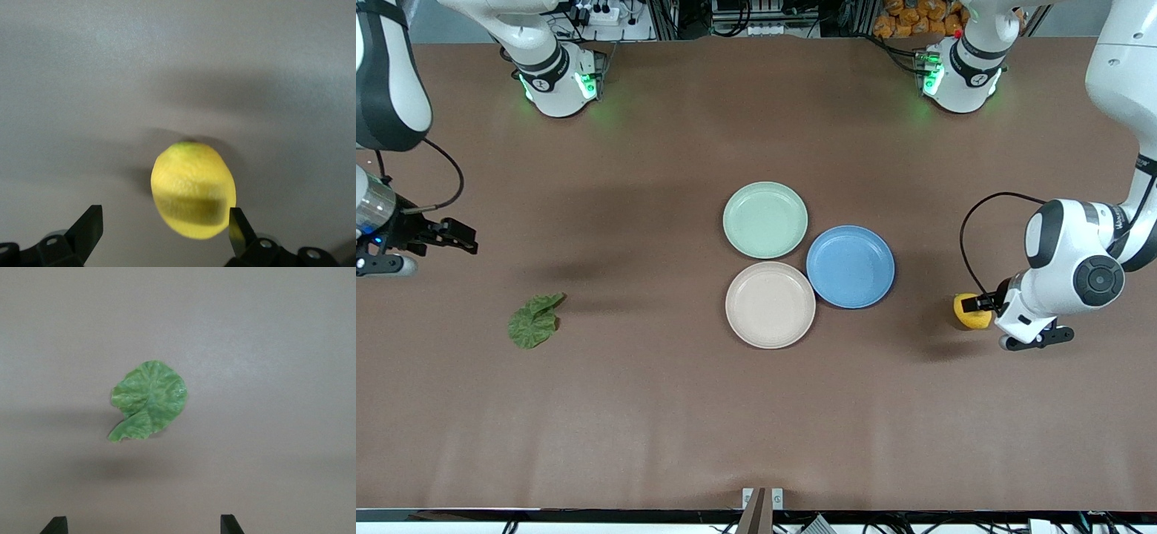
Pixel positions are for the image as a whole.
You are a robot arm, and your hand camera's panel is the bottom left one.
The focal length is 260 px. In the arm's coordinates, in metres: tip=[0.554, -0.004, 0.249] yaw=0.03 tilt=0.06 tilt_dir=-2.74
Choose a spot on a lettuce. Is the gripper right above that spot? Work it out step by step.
Lettuce: at (148, 399)
Spot straight below the gripper: (161, 440)
Error right in the picture ≈ -0.019 m
Error up in the picture ≈ 0.066 m
Picture right, in the arm's axes = (cos(yaw), sin(yaw)) = (cos(0.03), sin(0.03)) = (1.000, 0.030)
Picture up, in the arm's axes = (-sin(yaw), cos(yaw)) = (-0.030, 1.000)
Move = error right × picture right + error up × picture up = -0.019 × (1.000, 0.030) + 0.066 × (-0.030, 1.000) = (-0.021, 0.065) m
Goal = tip + move = (0.554, -0.004) + (-0.021, 0.065) = (0.533, 0.061) m
Length of the move = √((-0.021)² + 0.065²) = 0.068 m
Lined up (within 0.02 m)? 0.068 ≥ 0.02, so no
